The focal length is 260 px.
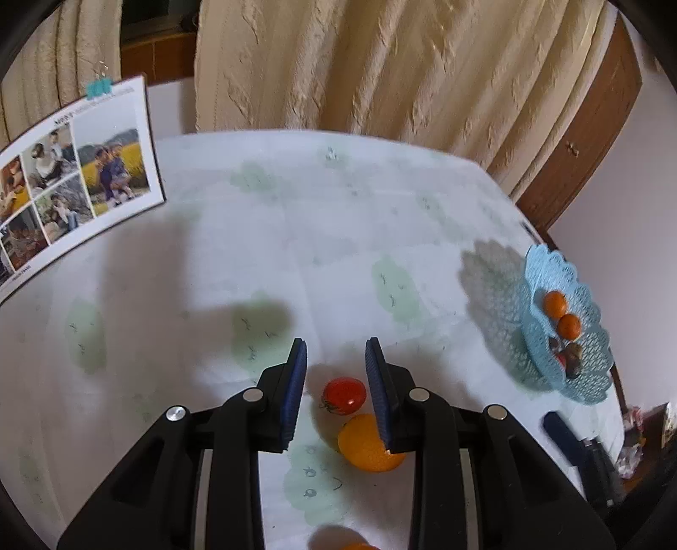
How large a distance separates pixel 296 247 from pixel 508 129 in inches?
32.86

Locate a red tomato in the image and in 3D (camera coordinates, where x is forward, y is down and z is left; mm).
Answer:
(345, 395), at (149, 71, -6)

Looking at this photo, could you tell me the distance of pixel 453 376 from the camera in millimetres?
193

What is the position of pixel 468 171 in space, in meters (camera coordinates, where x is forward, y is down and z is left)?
(0.446, -0.219, -0.268)

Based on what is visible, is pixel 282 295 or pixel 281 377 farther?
pixel 282 295

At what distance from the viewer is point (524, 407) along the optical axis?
0.186 m

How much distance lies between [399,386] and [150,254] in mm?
222

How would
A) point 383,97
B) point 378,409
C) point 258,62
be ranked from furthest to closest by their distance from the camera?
point 383,97 → point 258,62 → point 378,409

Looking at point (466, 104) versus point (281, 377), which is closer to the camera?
point (281, 377)

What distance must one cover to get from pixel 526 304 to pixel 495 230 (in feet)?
0.605

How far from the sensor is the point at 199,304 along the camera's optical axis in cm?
17.8

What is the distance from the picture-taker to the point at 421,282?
0.244 metres

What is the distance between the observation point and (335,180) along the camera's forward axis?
0.303m

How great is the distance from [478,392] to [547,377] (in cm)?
8.3

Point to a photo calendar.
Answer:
(71, 178)

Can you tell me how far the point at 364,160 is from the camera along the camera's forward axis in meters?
0.347

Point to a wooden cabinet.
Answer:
(583, 140)

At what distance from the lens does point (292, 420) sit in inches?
3.12

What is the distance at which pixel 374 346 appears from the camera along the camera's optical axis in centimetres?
11.1

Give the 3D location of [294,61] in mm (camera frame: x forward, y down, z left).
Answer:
(345, -395, 75)
